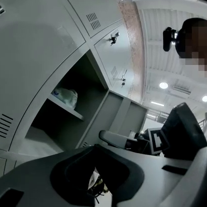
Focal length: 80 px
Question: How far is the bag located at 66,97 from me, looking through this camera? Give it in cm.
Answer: 35.8 cm

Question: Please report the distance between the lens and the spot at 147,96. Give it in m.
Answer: 5.548 m

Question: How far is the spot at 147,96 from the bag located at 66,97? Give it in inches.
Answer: 249.7 in

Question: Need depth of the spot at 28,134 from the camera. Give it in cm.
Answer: 23.7 cm

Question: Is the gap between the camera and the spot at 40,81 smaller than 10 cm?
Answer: no

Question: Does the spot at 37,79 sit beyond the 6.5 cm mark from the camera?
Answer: yes

